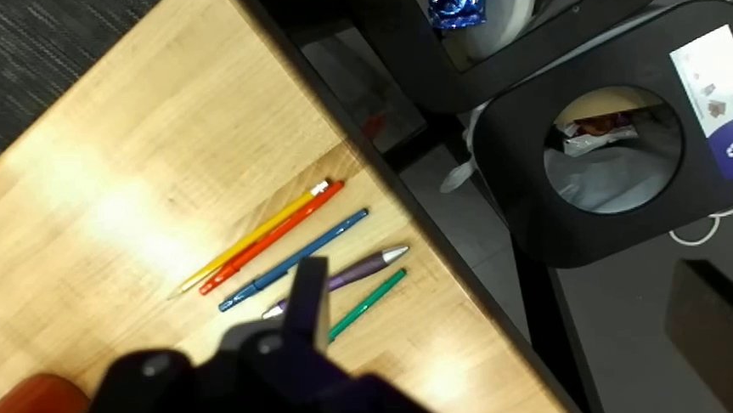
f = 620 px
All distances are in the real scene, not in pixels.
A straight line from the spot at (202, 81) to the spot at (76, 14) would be 1249 millimeters long.
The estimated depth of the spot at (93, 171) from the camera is 499 millimeters.
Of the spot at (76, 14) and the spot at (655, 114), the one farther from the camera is the spot at (76, 14).
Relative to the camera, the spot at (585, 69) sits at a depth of 856 millimeters.
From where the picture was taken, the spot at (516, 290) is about 1556 millimeters away.
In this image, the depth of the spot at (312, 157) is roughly 468 millimeters.
